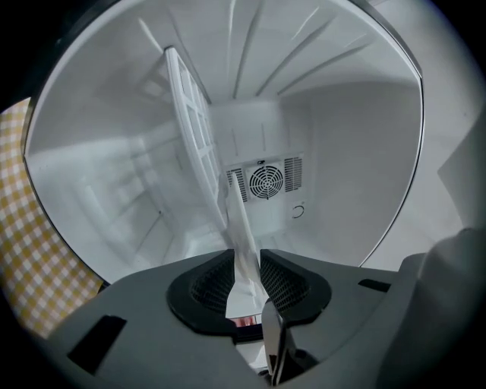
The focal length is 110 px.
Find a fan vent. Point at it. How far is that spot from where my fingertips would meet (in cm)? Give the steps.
Where the fingertips would meet: at (254, 246), depth ≈ 11.0 cm
Fan vent: at (266, 181), depth ≈ 26.1 cm
Ahead = object depth − fingertip depth = 26.1 − 11.0 = 15.1 cm
Right of the fingertips ≈ 3.8 cm
Down from the fingertips ≈ -8.2 cm
Straight-line distance = √(ahead² + right² + down²) = √(15.1² + 3.8² + (-8.2)²) = 17.6 cm
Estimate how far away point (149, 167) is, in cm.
20.0
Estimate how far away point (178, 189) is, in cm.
24.2
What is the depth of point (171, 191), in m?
0.240
